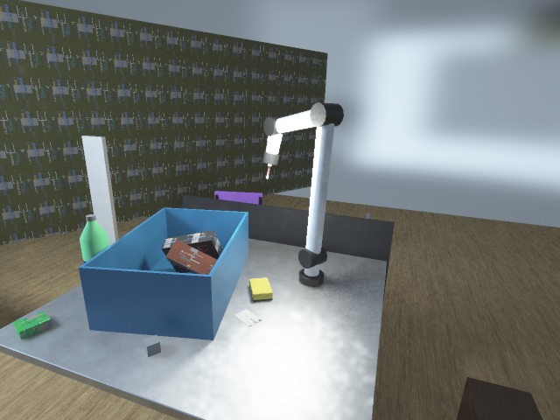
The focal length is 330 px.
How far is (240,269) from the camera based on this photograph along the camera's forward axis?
54.63 inches

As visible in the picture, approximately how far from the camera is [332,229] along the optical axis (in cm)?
163.6

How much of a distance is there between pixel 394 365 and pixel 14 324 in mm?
2015

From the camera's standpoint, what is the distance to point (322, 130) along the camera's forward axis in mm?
1143

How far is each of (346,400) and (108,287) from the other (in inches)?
29.14

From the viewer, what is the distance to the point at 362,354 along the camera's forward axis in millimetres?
970

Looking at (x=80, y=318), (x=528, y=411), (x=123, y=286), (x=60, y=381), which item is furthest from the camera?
(x=60, y=381)

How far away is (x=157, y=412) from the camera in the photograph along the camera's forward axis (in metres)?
1.756

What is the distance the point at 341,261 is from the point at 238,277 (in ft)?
1.647

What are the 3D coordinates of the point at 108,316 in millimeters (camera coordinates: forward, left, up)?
(1019, 529, -329)

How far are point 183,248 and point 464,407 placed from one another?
4.331 ft

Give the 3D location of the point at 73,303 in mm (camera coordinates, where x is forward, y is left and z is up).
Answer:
(1177, 736, -333)

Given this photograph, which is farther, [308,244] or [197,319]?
[308,244]

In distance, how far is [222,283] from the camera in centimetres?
109.1

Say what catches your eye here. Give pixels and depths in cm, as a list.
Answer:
- cube (152, 346): 93.7 cm
- box (191, 258): 119.0 cm
- card (248, 318): 112.1 cm
- sponge (260, 290): 123.1 cm

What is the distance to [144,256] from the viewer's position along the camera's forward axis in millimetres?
1360

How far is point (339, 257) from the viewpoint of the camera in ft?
5.205

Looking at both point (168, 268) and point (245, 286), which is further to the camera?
point (168, 268)
